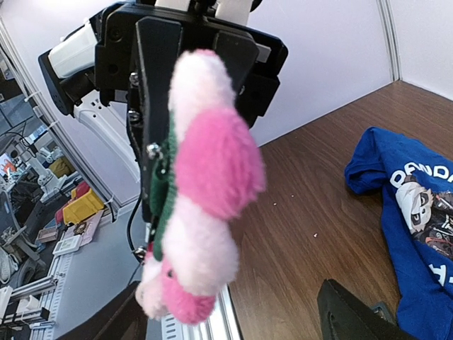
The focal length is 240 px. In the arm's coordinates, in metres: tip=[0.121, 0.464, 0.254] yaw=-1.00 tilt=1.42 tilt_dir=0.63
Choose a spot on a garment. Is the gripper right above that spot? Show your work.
Garment: pixel (393, 163)
Going straight down, the gripper lands at: (234, 297)
Offset right in the image ≈ 0.209 m
Offset up in the image ≈ 0.229 m
Image right, in the arm's axes = (cos(yaw), sin(yaw)) = (cos(-1.00), sin(-1.00)) = (0.540, -0.841)
Image up, in the arm's axes = (-sin(yaw), cos(yaw)) = (0.841, 0.540)
Move = offset right × image right + offset up × image up = 0.209 × (0.540, -0.841) + 0.229 × (0.841, 0.540) = (0.305, -0.052) m
Goal = tip + move = (0.121, 0.464) + (0.305, -0.052) = (0.426, 0.412) m
Length of the move = √(0.305² + (-0.052)²) = 0.309 m
Lined up (within 0.02 m)? 0.309 ≥ 0.02, so no
